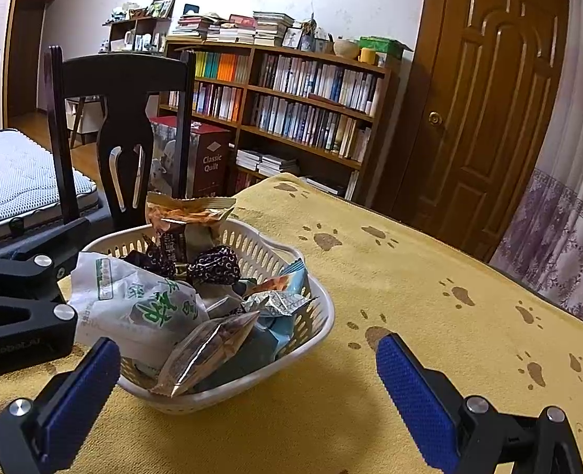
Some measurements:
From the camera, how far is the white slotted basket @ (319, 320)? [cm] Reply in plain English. Approximately 22.5 cm.
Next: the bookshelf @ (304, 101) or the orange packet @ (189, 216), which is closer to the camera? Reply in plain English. The orange packet sits closer.
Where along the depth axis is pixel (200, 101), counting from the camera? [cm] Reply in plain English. 205.7 cm, roughly.
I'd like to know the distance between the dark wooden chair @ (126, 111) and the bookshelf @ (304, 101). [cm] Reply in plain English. Estimated: 119.5 cm.
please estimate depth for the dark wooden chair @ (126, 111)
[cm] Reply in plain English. 64.4 cm, roughly.
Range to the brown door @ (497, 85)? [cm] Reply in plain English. Depth: 130.2 cm.
